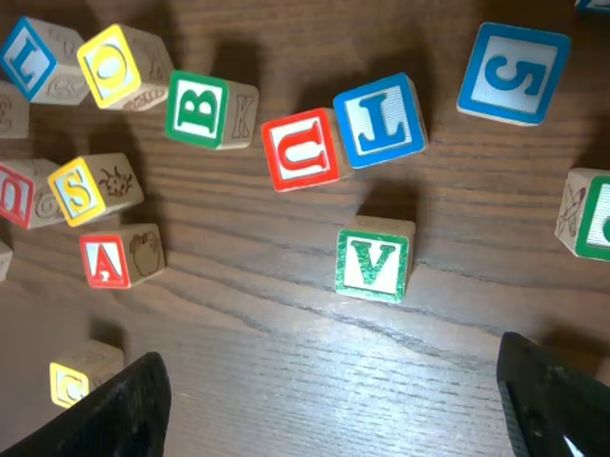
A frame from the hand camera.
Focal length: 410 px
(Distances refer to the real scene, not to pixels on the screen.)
[request] Quick check: how far is point (140, 391) from point (254, 372)?
[reply] 6.6 in
[request] Depth estimate for point (254, 372), please.
[reply] 9.6 in
[request] Can you tell how far point (563, 310) is from the camera?
[reply] 7.0 in
[request] Out of point (404, 265) and point (516, 403), which is closer in?
[reply] point (516, 403)
[request] hey which is further back, point (140, 391) or point (474, 125)
[reply] point (474, 125)
